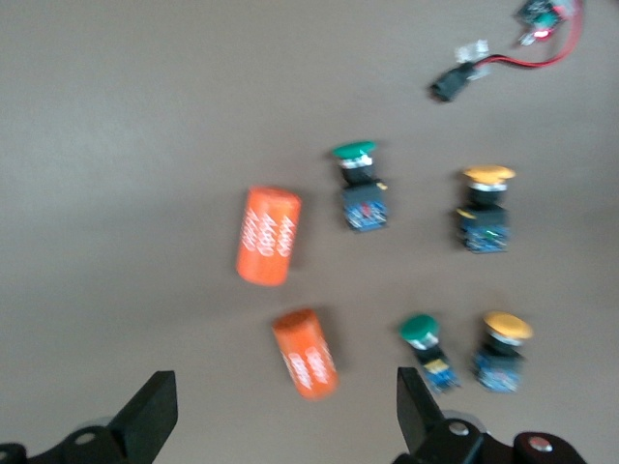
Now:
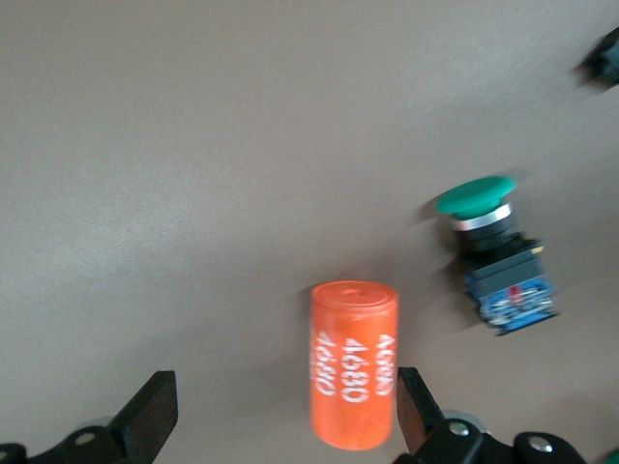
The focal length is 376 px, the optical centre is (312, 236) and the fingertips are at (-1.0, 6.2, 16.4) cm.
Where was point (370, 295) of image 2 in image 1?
[284, 196]
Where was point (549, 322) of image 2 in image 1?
[384, 231]
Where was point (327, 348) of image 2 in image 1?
[253, 221]
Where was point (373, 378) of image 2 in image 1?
[278, 243]
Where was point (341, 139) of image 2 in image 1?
[284, 100]
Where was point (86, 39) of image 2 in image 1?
out of view
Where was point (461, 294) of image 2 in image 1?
[340, 209]
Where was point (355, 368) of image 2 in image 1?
[269, 235]
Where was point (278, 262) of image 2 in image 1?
[231, 170]
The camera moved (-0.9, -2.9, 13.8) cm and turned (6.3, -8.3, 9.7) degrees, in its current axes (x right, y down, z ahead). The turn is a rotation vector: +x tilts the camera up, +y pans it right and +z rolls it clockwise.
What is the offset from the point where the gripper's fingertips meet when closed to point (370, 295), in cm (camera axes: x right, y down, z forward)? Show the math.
Match in image 1: (284, 196)
Lens distortion: small
Without the rotation = (284, 196) rotated by (-6.3, 8.3, -9.7) degrees = (336, 238)
Parallax in y = 238 − 295 = -57 px
Pixels from centre = 238 − 236 = 2 px
Depth = (focal length × move down − pixels from centre × move ahead) ÷ parallax = (376 × (-2.9) − 2 × 13.8) ÷ (-57) = (-1090.4 − 27.6) ÷ (-57) = -1118 ÷ (-57) = 19.6 cm
Right of the camera = (x − centre x) × depth ÷ focal length = (370 − 312) × 19.6 ÷ 376 = 3.0 cm
Down from the camera = (y − centre y) × depth ÷ focal length = (295 − 236) × 19.6 ÷ 376 = 3.1 cm
From the fingertips = (right, down, depth) − fingertips = (3.0, 3.1, 19.6) − (-1.0, 6.2, 16.4) = (4.0, -3.1, 3.2) cm
Would the fingertips close on that exact spot? no
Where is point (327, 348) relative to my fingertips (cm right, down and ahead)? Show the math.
Match in image 1: (253, 221)
Lens distortion: small
Without the rotation = (253, 221) rotated by (-6.3, 8.3, -9.7) degrees = (309, 268)
Parallax in y = 268 − 348 = -80 px
Pixels from centre = 268 − 236 = 32 px
Depth = (focal length × move down − pixels from centre × move ahead) ÷ parallax = (376 × (-2.9) − 32 × 13.8) ÷ (-80) = (-1090.4 − 441.6) ÷ (-80) = -1532 ÷ (-80) = 19.1 cm
Right of the camera = (x − centre x) × depth ÷ focal length = (327 − 312) × 19.1 ÷ 376 = 0.8 cm
Down from the camera = (y − centre y) × depth ÷ focal length = (348 − 236) × 19.1 ÷ 376 = 5.7 cm
From the fingertips = (right, down, depth) − fingertips = (0.8, 5.7, 19.1) − (-1.0, 6.2, 16.4) = (1.8, -0.5, 2.7) cm
Would the fingertips close on that exact spot? no
